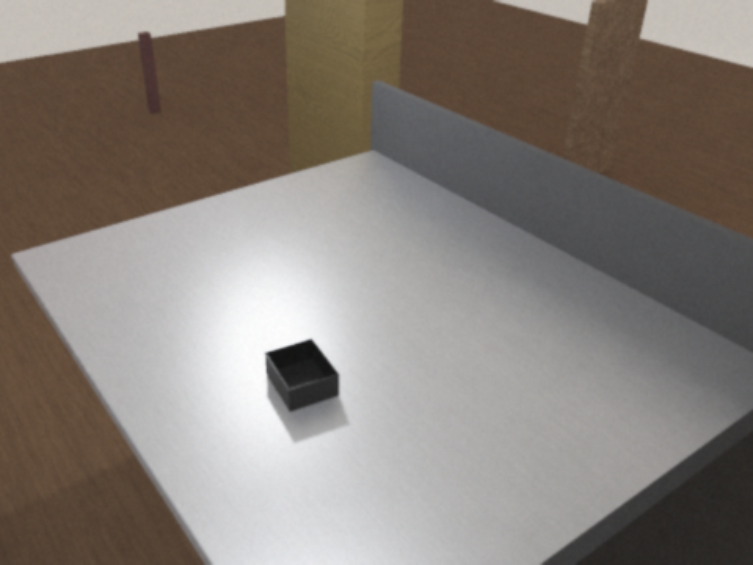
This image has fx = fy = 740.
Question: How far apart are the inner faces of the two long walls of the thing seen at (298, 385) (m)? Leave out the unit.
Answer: 0.081

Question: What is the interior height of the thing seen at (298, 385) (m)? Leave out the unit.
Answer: 0.042

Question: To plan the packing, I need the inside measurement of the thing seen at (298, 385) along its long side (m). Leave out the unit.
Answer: 0.100

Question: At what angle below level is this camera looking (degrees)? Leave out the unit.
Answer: 33

